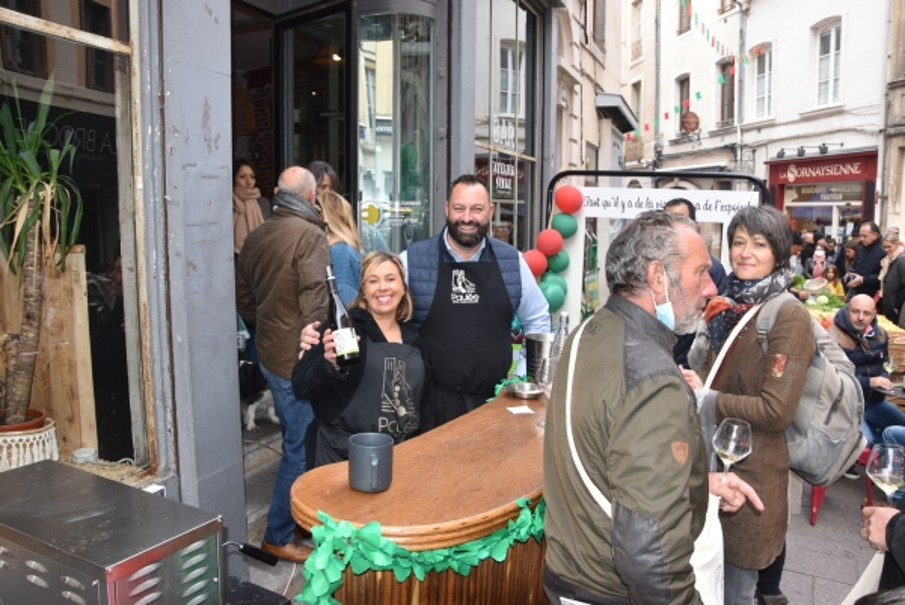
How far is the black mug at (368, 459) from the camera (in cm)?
210.7
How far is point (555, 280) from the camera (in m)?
6.383
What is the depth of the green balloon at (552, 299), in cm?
620.3
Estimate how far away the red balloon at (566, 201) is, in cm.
614.1
